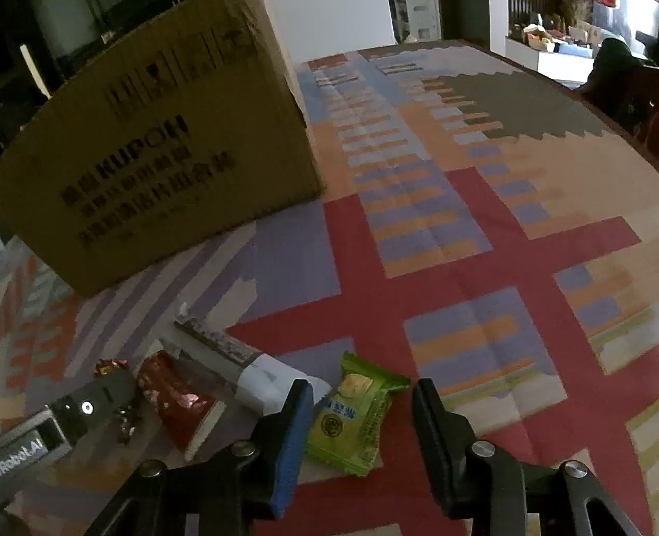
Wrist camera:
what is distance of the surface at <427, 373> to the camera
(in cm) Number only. 13.0
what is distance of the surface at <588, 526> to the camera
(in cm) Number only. 3.3
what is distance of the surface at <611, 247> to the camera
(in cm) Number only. 13.9
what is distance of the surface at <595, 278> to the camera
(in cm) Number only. 13.2
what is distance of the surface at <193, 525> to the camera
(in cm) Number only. 10.7
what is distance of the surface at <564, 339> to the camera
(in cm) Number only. 11.9
